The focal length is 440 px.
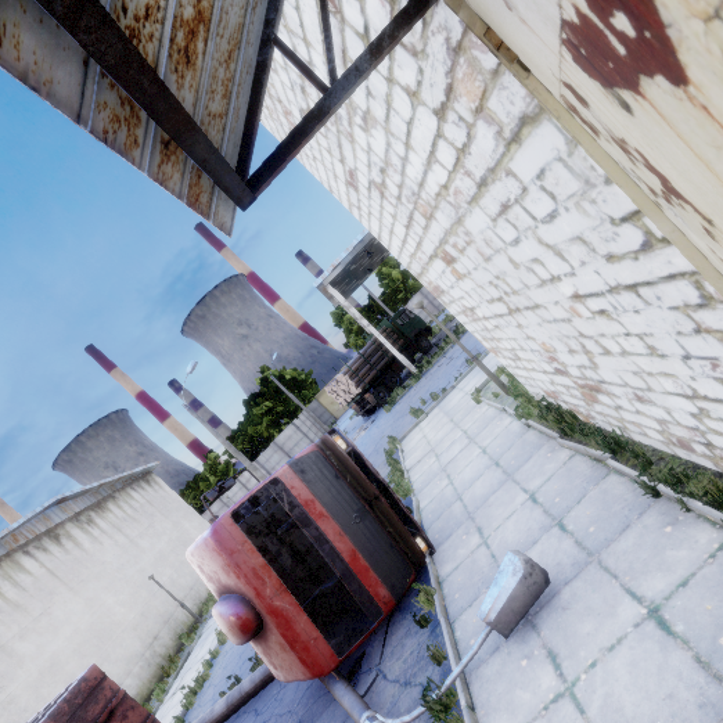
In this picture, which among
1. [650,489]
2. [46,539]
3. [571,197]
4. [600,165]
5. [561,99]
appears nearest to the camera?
[561,99]

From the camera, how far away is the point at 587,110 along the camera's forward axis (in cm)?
157

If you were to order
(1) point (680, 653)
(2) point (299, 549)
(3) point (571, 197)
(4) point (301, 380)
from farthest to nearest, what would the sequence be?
(4) point (301, 380) > (2) point (299, 549) > (1) point (680, 653) > (3) point (571, 197)

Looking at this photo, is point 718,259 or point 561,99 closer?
point 718,259

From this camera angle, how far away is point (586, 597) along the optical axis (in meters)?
4.41

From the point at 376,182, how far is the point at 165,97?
4.74 meters

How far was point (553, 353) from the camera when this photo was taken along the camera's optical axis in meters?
5.65

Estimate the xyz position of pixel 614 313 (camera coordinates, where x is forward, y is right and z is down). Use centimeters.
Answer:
(354, 203, -37)

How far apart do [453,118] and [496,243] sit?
1.41 metres

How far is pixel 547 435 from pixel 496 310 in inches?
120

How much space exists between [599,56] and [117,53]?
115 centimetres

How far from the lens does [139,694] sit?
53.8 feet

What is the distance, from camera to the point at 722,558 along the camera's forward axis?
3.63 meters

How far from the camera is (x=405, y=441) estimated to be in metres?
16.4

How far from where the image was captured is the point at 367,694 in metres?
6.04

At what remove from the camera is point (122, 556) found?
21226 mm

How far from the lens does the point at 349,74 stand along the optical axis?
7.81ft

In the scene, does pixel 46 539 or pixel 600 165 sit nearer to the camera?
pixel 600 165

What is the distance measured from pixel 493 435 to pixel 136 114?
9.53 meters

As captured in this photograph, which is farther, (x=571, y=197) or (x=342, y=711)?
(x=342, y=711)

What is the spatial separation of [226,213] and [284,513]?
6.42 metres

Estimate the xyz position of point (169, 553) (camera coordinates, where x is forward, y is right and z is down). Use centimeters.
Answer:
(2371, -1039, 1049)

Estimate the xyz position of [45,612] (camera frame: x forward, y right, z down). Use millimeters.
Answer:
(16379, -11884, 9501)
